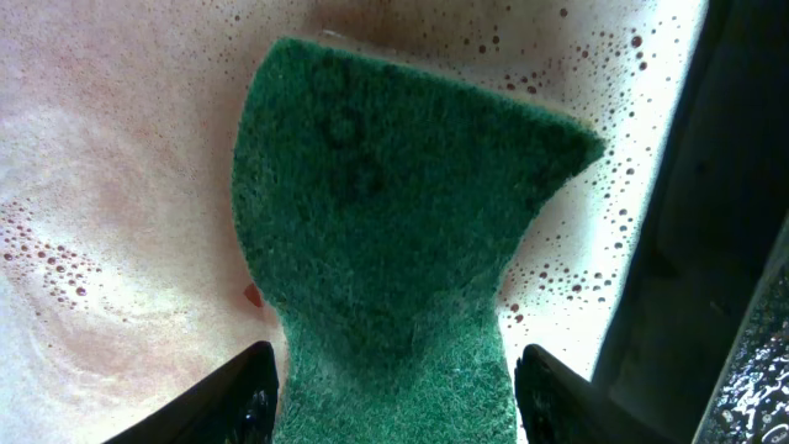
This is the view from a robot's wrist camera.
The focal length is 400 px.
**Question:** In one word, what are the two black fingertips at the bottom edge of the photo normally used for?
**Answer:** Gripping

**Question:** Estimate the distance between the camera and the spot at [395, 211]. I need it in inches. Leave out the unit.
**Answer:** 3.2

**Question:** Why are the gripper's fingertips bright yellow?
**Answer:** The gripper's fingertips are black, not bright yellow.

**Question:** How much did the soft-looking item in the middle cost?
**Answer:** Can't tell from the photo.

